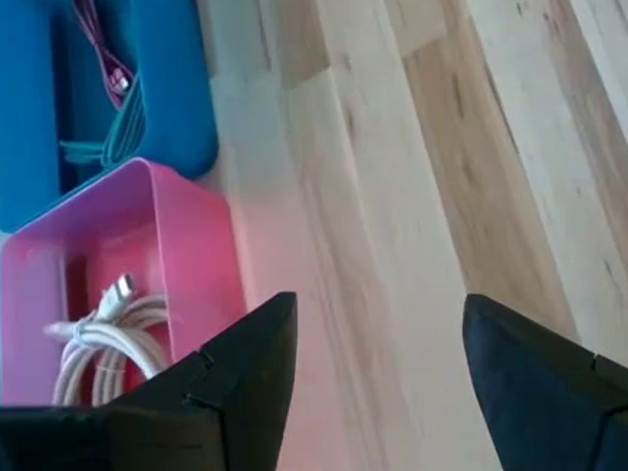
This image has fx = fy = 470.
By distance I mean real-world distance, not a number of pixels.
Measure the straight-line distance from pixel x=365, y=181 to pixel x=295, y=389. 132 mm
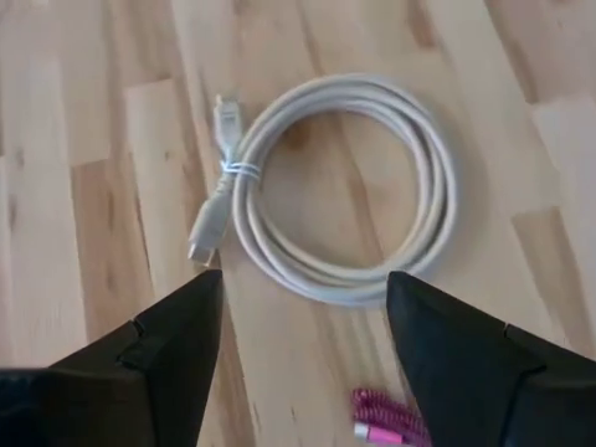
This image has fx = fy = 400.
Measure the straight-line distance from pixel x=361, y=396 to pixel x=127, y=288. 152 mm
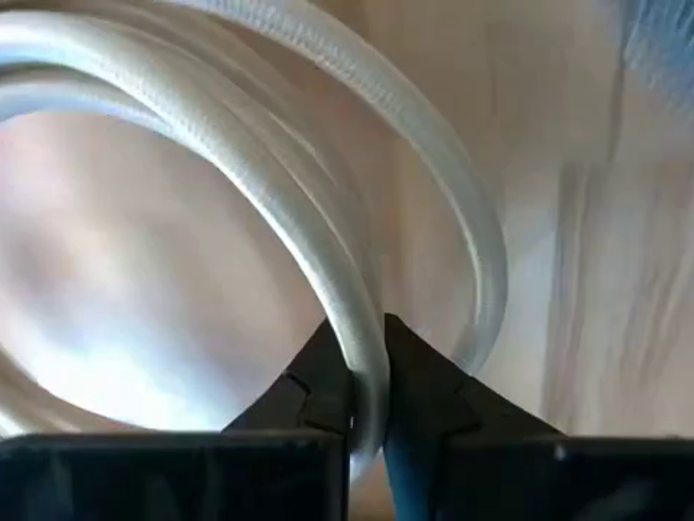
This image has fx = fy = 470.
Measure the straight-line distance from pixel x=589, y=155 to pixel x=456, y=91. 28 mm
